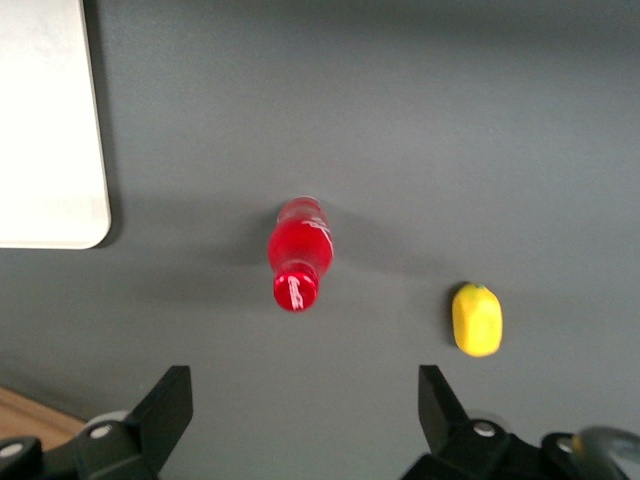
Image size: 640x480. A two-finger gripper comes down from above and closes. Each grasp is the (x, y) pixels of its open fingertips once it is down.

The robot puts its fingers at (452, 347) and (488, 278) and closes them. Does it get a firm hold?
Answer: Yes

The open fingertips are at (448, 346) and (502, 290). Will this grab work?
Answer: Yes

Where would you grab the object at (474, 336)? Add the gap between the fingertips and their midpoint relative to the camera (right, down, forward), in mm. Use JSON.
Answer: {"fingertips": [[455, 347], [489, 280]], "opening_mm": 87, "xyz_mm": [163, 82, 425]}

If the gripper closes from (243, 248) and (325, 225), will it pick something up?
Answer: No

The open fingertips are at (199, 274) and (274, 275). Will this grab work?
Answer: No

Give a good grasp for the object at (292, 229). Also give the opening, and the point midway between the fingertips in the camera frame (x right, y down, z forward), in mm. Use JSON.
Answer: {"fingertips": [[261, 261], [336, 268]], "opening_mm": 49, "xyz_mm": [-17, 16, 255]}

